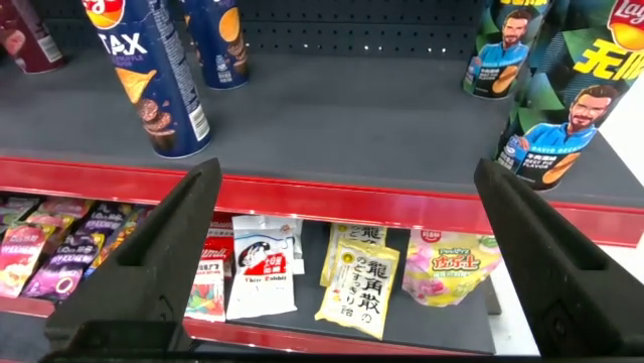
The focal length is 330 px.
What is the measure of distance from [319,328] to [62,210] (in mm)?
709

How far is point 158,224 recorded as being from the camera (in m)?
0.094

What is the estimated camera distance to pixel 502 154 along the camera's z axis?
0.327 metres

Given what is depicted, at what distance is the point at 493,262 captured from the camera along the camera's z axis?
589 mm

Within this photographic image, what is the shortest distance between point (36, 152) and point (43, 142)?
20 millimetres

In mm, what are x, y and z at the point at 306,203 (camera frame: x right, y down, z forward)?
(-16, 23, 343)

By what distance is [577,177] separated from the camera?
33.4 centimetres

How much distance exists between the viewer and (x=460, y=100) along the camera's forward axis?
448mm

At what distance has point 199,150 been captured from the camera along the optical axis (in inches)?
14.54

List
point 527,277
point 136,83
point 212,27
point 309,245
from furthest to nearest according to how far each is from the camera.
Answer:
point 309,245
point 212,27
point 136,83
point 527,277

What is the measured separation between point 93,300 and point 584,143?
34.9cm

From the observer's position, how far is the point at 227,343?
691 mm

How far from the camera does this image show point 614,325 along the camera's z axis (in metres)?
0.066

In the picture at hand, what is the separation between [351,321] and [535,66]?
0.530 m

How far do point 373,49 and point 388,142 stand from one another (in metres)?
0.233

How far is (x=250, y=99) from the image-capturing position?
454 mm

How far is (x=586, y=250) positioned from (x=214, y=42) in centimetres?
44.8

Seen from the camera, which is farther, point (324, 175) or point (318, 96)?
point (318, 96)

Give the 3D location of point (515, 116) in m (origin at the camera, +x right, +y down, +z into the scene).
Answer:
(0.177, -0.059, 0.305)

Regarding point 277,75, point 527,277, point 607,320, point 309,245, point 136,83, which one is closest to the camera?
point 607,320

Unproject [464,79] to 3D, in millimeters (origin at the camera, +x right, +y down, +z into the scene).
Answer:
(200, -142, 468)

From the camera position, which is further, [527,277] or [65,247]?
[65,247]

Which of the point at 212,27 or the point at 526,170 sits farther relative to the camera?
the point at 212,27
